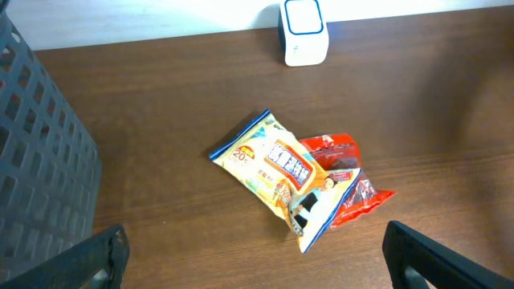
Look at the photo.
**For alignment with the packet at (265, 157), is a left correction of the hand required?
A. Yes
B. No**
B

**How far should I advance the hand so its fingertips are level with the packet at (265, 157)?
A. 5 centimeters
B. 28 centimeters
C. 9 centimeters
D. 16 centimeters**
B

